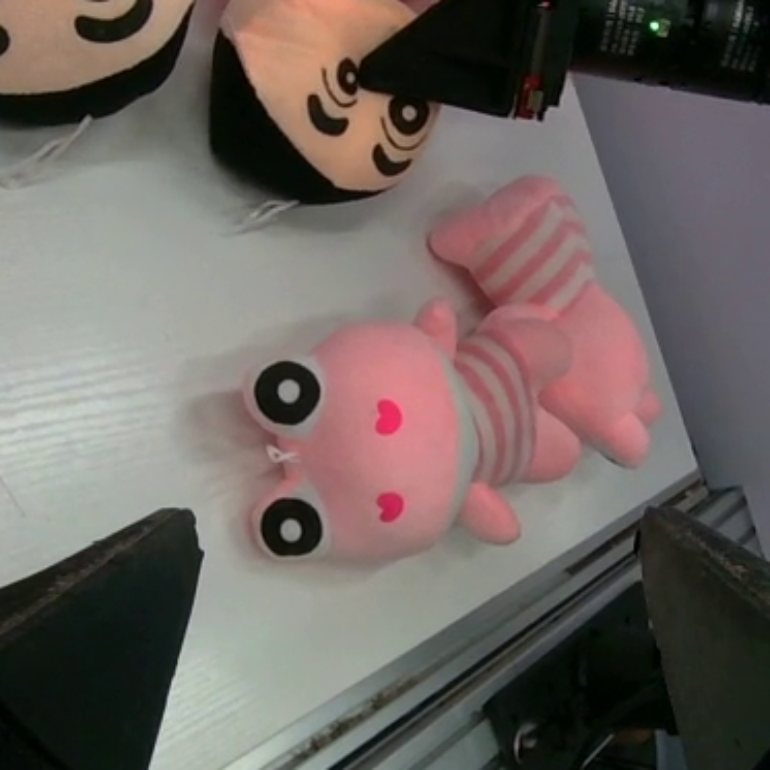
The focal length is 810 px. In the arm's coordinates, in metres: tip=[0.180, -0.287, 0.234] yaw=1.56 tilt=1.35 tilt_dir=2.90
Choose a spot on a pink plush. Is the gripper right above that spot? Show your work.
Pink plush: pixel (523, 248)
Going straight down, the gripper lands at: (2, 634)
Error right in the picture ≈ 0.232 m
Error up in the picture ≈ 0.244 m
Picture right, in the arm's axes = (cos(yaw), sin(yaw)) = (cos(1.56), sin(1.56)) = (0.011, 1.000)
Picture up, in the arm's axes = (-sin(yaw), cos(yaw)) = (-1.000, 0.011)
Move = error right * picture right + error up * picture up = 0.232 * (0.011, 1.000) + 0.244 * (-1.000, 0.011) = (-0.241, 0.235) m
Goal = tip + move = (0.180, -0.287) + (-0.241, 0.235) = (-0.061, -0.052) m
Distance to move = sqrt((-0.241)^2 + 0.235^2) = 0.337 m
Lined up (within 0.02 m)? 0.337 >= 0.02, so no
